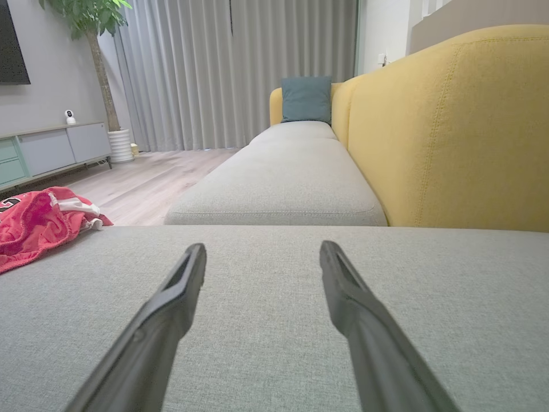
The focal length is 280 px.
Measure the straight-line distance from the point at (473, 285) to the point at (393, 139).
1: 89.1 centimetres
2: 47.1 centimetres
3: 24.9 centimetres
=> 2
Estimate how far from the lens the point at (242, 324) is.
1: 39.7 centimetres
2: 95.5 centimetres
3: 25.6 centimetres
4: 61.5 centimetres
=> 3
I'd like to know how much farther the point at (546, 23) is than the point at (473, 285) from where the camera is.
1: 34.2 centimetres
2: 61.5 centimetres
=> 1
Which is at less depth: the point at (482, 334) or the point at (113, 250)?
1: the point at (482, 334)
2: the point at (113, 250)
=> 1
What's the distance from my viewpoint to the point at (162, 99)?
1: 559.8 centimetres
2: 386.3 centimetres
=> 2
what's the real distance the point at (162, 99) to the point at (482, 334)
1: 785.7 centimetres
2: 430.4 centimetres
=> 2
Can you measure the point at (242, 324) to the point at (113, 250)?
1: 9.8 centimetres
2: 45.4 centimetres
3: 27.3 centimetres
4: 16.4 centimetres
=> 3
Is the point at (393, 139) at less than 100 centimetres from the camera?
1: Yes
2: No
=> 1
